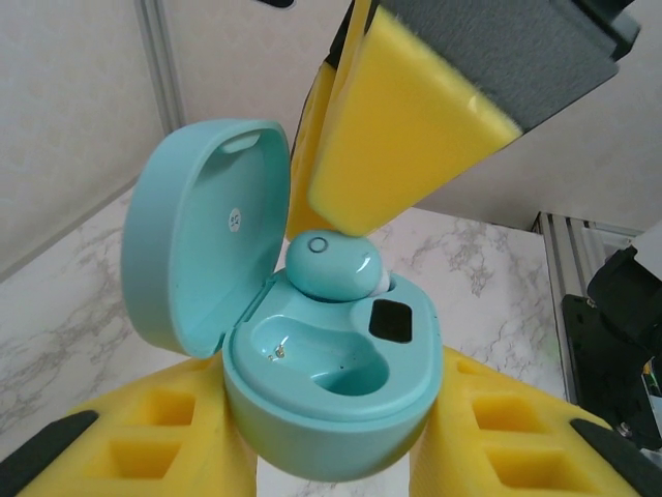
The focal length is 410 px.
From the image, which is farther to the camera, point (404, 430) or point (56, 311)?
point (56, 311)

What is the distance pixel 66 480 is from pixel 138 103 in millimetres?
825

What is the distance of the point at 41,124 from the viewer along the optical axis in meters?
0.574

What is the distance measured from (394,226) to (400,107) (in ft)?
1.983

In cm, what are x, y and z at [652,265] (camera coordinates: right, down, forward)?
(29.6, 1.6, 36.7)

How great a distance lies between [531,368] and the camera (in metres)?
0.464

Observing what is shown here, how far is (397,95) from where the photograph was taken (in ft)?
0.231

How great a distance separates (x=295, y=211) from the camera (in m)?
0.112

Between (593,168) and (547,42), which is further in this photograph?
(593,168)

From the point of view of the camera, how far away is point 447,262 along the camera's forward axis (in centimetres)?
60.3

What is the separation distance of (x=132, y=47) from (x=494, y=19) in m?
0.795

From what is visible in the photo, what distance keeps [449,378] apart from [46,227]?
71.3 centimetres

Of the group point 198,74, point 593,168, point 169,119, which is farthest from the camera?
point 169,119

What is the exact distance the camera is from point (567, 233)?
0.675 m

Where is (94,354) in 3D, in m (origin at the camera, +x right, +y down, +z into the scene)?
(-0.263, 0.120, 0.453)

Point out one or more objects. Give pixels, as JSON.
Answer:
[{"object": "teal earbud", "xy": [329, 264]}, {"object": "teal charging case", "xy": [331, 399]}]

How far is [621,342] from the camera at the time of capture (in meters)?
0.429

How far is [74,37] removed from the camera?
1.935 feet
